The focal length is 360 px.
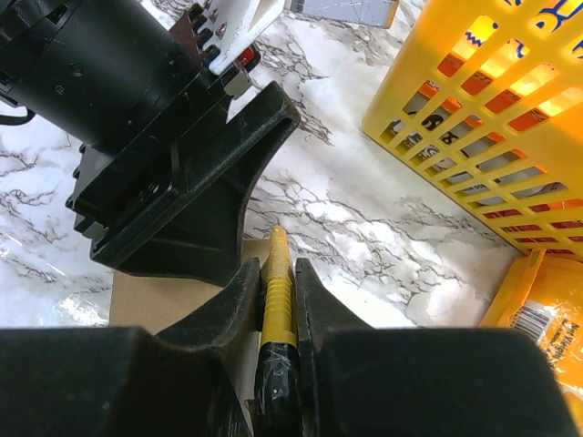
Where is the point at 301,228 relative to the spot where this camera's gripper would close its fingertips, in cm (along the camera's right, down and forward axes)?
(1.1, -1.4, 12.6)

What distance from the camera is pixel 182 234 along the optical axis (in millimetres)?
162

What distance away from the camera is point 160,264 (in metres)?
0.166

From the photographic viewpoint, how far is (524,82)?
151 millimetres

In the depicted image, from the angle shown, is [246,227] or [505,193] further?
[246,227]

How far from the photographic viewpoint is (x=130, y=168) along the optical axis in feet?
0.434

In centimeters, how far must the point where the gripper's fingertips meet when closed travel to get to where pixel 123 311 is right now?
10.5

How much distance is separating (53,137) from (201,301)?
0.168m

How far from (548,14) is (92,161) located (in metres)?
0.176

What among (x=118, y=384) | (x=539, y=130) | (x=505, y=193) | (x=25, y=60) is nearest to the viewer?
(x=118, y=384)

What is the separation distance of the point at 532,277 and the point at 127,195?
0.260m

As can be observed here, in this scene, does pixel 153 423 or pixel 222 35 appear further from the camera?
pixel 222 35

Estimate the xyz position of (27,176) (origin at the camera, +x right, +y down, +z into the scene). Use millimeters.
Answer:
(-187, -31, 248)

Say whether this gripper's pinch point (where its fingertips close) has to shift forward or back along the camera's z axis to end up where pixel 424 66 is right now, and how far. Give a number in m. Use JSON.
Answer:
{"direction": "forward", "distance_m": 0.029}

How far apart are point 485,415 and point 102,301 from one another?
264 mm

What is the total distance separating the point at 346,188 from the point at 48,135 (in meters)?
0.223

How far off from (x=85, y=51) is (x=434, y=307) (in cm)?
27.7

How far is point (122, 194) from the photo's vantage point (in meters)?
0.143

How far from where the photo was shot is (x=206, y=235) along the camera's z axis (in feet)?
0.559

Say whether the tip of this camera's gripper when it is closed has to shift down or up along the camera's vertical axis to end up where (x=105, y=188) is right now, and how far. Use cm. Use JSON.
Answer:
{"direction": "up", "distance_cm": 3.2}

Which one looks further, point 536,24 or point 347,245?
point 347,245

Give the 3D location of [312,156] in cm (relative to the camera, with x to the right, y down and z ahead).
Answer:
(1.5, -5.1, 28.4)

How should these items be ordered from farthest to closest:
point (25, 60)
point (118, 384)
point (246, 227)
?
point (246, 227) → point (25, 60) → point (118, 384)

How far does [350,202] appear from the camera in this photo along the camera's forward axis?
284 millimetres

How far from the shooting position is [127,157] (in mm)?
129

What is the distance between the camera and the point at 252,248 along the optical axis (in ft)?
0.788

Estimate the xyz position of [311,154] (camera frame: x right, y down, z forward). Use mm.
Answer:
(14, -52, 284)
